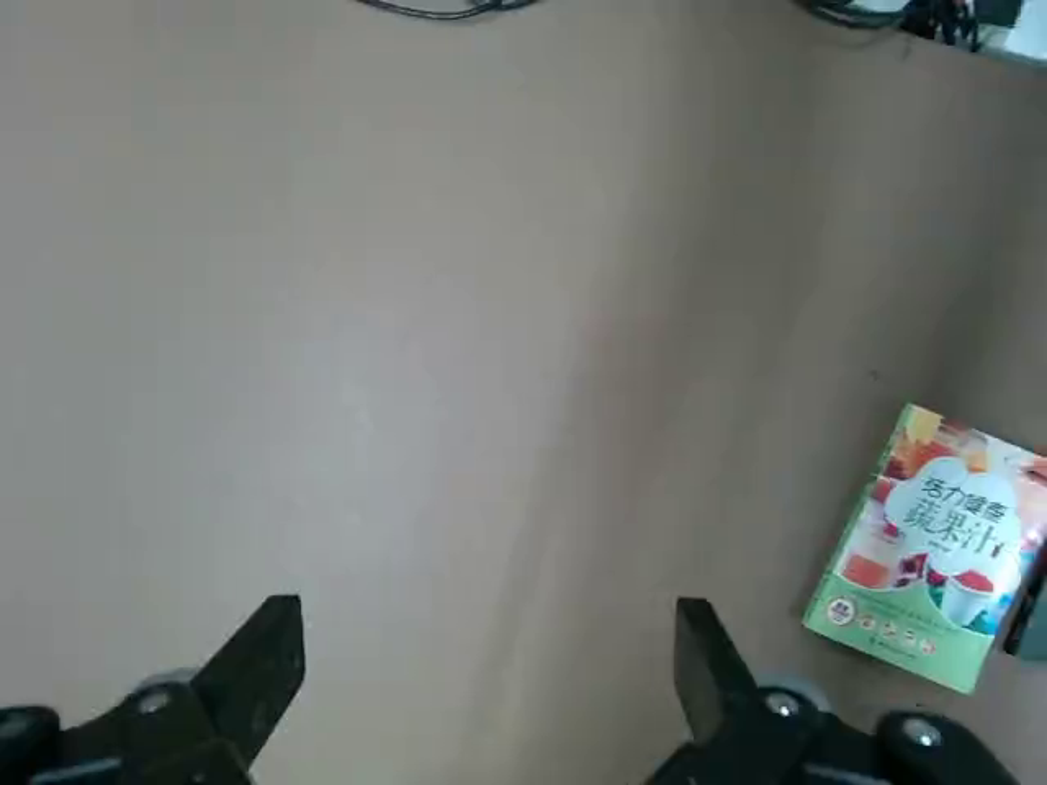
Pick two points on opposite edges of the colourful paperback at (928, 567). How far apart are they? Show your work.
Actual size ≈ 23.7 cm
Edge pixels: (885, 660), (990, 436)
Size in the image = √((990 - 885)² + (660 - 436)²) = 247 px
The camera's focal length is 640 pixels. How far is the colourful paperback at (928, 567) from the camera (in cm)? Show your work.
Distance = focal length · actual size / size in the image = 640 · 23.7 / 247 = 61.4 cm
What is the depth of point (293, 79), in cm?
56.3
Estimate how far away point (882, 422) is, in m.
0.604
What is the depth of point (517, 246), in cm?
58.2
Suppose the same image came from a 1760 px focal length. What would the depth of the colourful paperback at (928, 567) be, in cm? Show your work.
Distance = focal length · actual size / size in the image = 1760 · 23.7 / 247 = 168.9 cm
